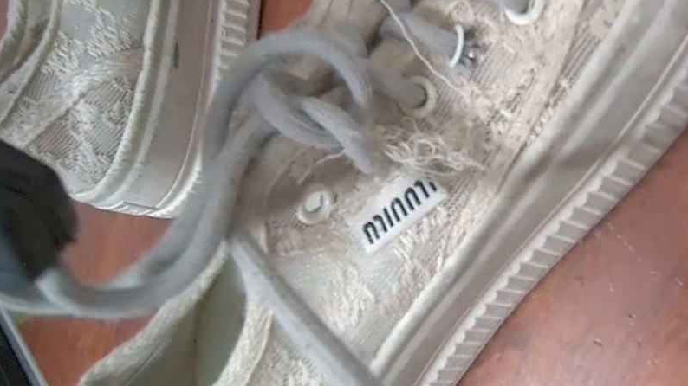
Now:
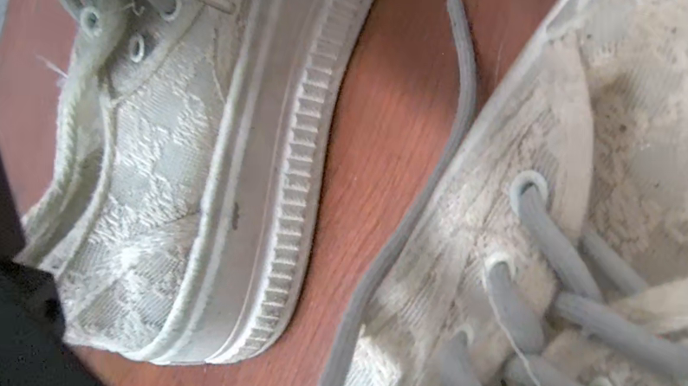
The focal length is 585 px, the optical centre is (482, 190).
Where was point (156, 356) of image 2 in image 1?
[111, 191]
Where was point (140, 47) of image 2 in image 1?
out of view
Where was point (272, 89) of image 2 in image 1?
out of view
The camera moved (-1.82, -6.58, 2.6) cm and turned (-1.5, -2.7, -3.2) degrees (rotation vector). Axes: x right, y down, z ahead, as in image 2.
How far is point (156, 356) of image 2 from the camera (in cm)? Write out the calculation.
Match in image 1: (111, 191)
Lens distortion: small, but non-square pixels can throw off triangulation
Estimated depth ≈ 19.9 cm
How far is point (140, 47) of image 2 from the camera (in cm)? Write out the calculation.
Match in image 1: out of view, so can't triangulate
Estimated depth ≈ 18.4 cm
